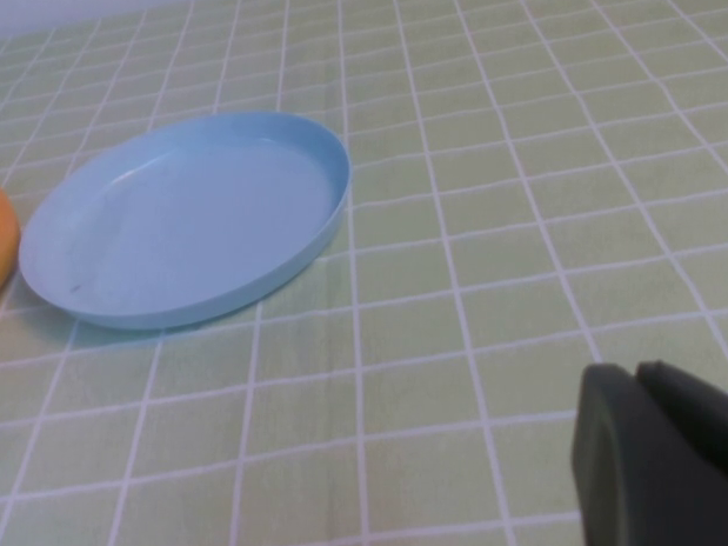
| lens-to-light blue plate at 189,225 distance | 0.396 m |
| camera range to the spot at 92,514 | 0.265 m |
| depth of the spot at 708,31 | 0.493 m |
| distant one of the spot at 668,315, the spot at 632,61 | the spot at 632,61 |
| viewer distance to the spot at 405,350 | 0.308 m |
